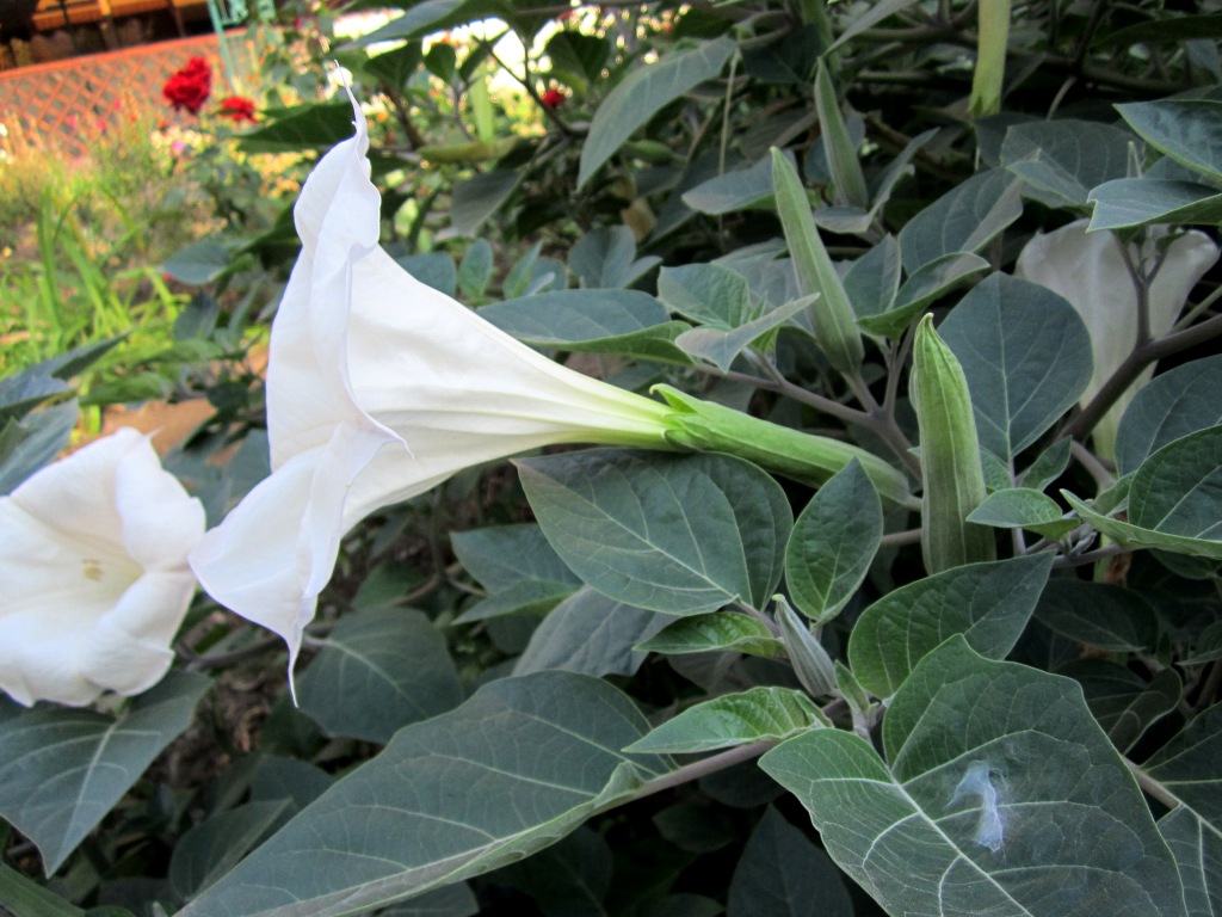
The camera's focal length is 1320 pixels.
The scene depth at the green leaf at <661, 524> is 34.2 centimeters.
The green calyx at <772, 444> and pixel <687, 572> are 4.5 centimeters apart.
Going straight from the green leaf at <661, 524> to the flower corolla tube at <420, 408> covers 6.9 centimeters.
Looking through the camera, the flower corolla tube at <420, 408> is about 34.2 centimeters away.
